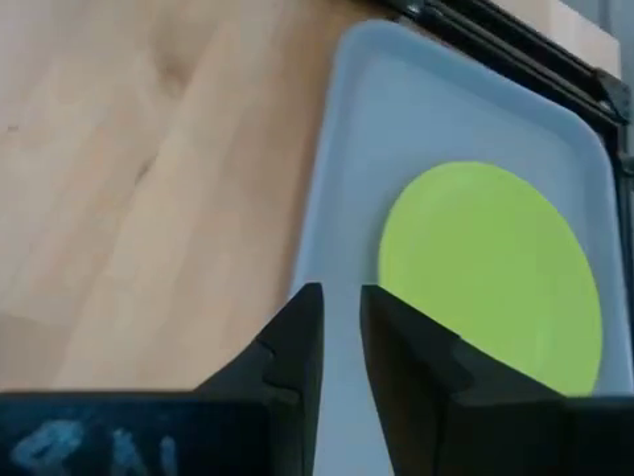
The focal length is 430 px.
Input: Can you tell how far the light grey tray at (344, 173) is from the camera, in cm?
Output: 37.7 cm
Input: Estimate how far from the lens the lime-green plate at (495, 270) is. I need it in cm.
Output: 40.9 cm
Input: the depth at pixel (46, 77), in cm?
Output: 30.1 cm
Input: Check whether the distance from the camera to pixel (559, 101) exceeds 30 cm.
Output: yes
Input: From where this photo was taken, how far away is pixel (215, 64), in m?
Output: 0.360 m
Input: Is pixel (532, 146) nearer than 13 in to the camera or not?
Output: no
